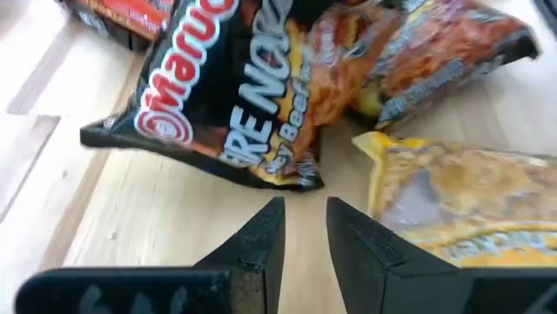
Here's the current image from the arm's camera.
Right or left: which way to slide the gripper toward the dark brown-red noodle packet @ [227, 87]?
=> Left
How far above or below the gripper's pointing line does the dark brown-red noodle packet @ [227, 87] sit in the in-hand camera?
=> 4.4 centimeters up
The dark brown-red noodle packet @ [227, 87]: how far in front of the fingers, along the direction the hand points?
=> About 1.6 centimeters
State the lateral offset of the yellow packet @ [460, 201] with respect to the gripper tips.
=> 6.5 centimeters to the right
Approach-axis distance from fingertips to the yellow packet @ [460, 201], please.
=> About 0.8 centimeters
